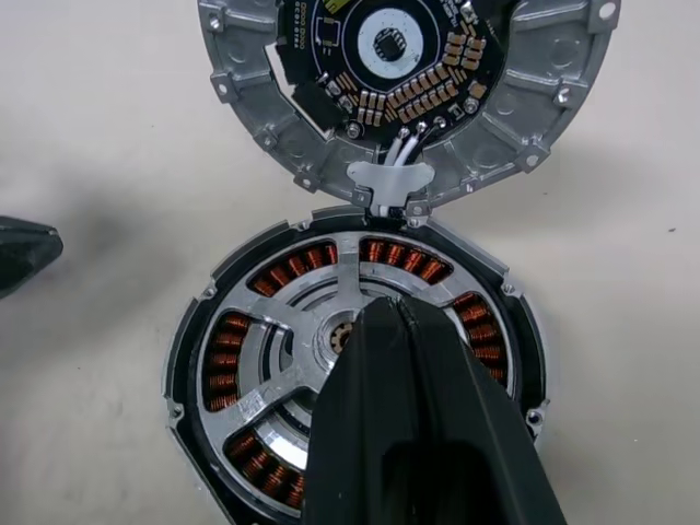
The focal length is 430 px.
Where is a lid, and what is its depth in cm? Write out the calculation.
Position in the image: (423, 101)
Edge pixels: (234, 109), (576, 109)
Apparent span = 576 - 234 = 342 px
Physical span ≈ 8.7 cm
Distance from the camera = focal length · physical span / apparent span = 430 · 8.7 / 342 = 10.9 cm
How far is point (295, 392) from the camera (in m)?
0.109
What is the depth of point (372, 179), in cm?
12.6
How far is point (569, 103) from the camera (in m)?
0.099
